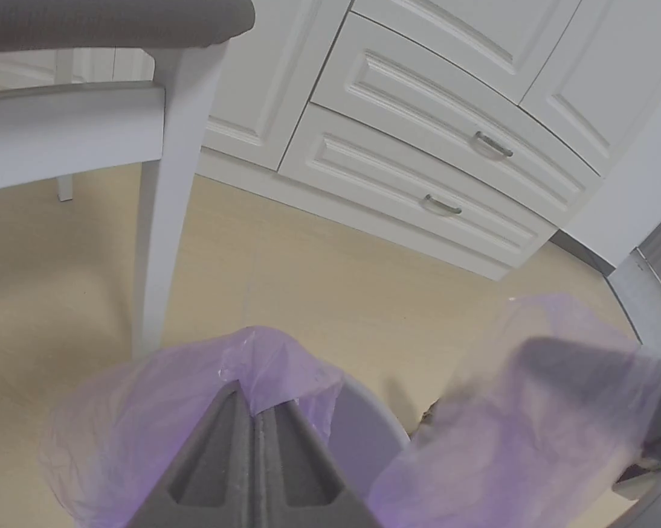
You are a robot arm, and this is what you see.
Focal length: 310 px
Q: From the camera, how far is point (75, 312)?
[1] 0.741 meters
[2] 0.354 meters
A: 2
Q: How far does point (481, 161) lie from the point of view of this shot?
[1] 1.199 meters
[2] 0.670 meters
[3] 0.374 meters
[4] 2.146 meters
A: 2
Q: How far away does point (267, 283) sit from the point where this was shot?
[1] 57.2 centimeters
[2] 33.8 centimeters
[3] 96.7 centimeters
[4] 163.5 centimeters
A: 1
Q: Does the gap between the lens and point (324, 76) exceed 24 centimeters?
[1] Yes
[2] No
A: 1
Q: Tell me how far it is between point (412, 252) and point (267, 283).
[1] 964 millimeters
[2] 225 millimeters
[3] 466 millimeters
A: 3
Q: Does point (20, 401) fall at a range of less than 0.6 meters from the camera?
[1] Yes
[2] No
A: 1
